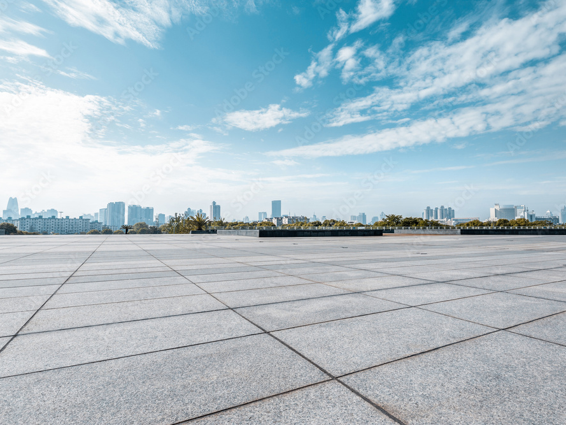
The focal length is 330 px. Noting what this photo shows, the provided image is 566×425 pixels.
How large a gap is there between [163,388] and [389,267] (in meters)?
8.65

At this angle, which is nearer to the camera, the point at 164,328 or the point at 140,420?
the point at 140,420

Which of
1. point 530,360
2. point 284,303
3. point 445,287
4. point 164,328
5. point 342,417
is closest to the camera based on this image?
point 342,417

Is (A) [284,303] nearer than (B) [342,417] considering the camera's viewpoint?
No

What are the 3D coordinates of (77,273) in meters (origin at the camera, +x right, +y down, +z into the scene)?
(-5.76, 1.71, 9.35)

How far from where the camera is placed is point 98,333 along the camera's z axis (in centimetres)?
428

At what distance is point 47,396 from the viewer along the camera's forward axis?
2.73 m

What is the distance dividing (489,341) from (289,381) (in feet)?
8.54

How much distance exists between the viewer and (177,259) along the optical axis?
1277 cm

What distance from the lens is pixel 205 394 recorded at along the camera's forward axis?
2751 millimetres

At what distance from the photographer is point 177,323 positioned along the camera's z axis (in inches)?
184

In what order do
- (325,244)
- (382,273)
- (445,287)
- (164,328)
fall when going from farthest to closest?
1. (325,244)
2. (382,273)
3. (445,287)
4. (164,328)

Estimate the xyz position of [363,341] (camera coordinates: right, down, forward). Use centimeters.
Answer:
(97, 154, 392)

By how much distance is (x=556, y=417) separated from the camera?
7.84 feet

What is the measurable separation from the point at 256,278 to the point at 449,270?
586 cm

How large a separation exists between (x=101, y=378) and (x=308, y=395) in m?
1.89

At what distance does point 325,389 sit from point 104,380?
1.98m

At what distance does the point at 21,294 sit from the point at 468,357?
774cm

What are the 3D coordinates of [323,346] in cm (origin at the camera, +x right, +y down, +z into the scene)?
(46, 154, 377)

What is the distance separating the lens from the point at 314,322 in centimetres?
469

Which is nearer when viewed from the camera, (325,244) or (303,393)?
(303,393)

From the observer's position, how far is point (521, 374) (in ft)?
10.0

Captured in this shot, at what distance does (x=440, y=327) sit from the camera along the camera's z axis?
4.43 meters
